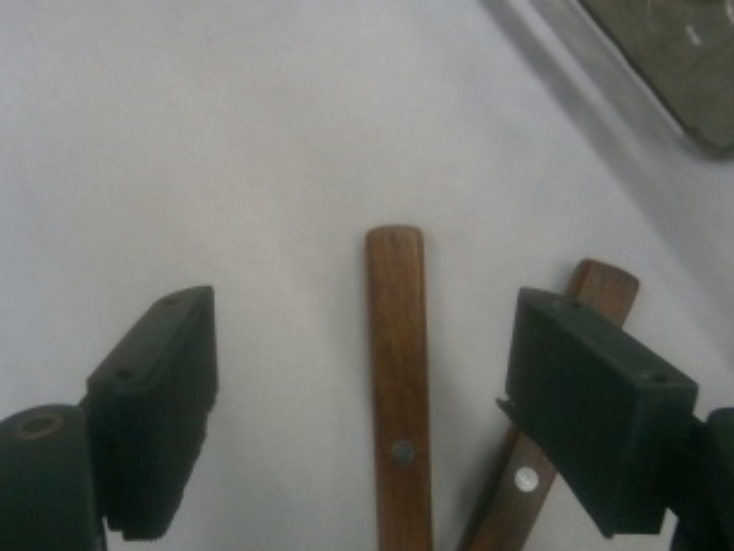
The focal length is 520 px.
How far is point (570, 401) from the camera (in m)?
0.081
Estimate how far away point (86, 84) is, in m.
0.177
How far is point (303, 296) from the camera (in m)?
0.157
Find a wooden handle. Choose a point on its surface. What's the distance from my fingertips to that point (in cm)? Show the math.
Where the fingertips would meet: at (357, 316), depth: about 11.2 cm
Wooden handle: at (396, 285), depth: about 14.5 cm
Forward = object depth - fingertip depth = 14.5 - 11.2 = 3.3 cm
Right of the fingertips: about 1.4 cm
Down from the fingertips: about -0.7 cm
Straight-line distance = sqrt(forward^2 + right^2 + down^2) = sqrt(3.3^2 + 1.4^2 + (-0.7)^2) = 3.7 cm
